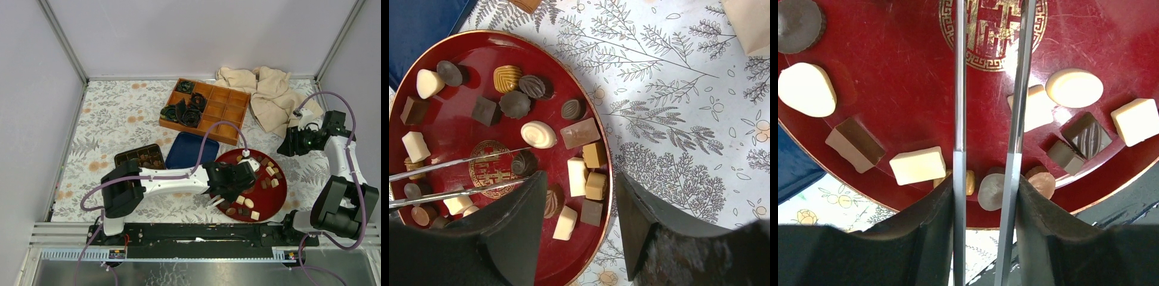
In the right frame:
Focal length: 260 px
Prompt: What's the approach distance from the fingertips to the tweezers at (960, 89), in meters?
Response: 0.012 m

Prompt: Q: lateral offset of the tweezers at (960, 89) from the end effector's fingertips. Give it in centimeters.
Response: 1.2 cm left

